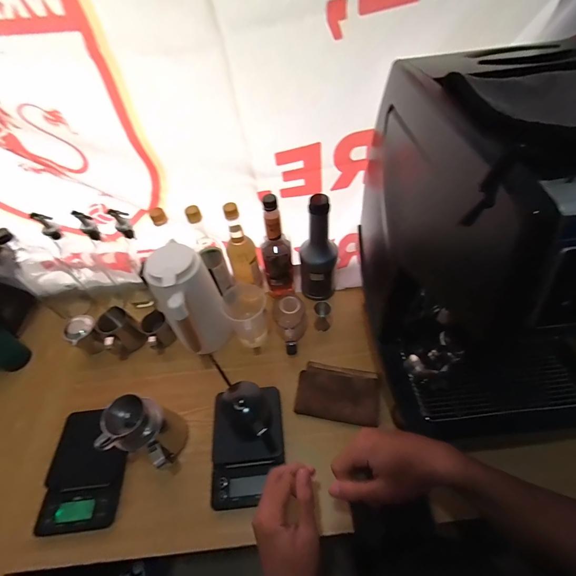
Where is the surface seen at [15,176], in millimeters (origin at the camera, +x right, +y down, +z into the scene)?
(-503, -206, 553)

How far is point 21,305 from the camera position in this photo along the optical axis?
698mm

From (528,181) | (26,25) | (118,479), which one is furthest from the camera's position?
(118,479)

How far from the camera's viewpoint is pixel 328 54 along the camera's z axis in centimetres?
42.6

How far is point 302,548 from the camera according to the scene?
32.3 centimetres

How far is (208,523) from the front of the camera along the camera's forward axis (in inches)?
19.62

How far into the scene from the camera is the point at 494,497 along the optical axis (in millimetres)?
320

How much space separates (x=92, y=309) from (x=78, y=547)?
50.9cm

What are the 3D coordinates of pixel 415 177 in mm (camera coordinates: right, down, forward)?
(140, -121, 328)

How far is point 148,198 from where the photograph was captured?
1.907ft

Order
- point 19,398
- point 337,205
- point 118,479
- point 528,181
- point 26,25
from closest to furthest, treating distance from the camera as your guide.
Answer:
1. point 528,181
2. point 26,25
3. point 118,479
4. point 19,398
5. point 337,205

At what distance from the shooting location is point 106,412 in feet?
1.495

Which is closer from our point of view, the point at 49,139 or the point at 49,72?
the point at 49,72

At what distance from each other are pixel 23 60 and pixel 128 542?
0.714m

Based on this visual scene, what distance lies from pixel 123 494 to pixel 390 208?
2.097 feet

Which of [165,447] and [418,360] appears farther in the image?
[165,447]

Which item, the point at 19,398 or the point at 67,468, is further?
the point at 19,398

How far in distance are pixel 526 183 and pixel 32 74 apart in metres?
0.574

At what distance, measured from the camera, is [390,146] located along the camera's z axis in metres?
0.381

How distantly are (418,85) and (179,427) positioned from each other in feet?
2.160

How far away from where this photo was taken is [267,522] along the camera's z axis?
0.333 metres

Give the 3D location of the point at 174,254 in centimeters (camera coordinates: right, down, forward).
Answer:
(-20.6, -6.1, 54.5)

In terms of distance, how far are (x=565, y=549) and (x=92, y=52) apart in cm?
77.8
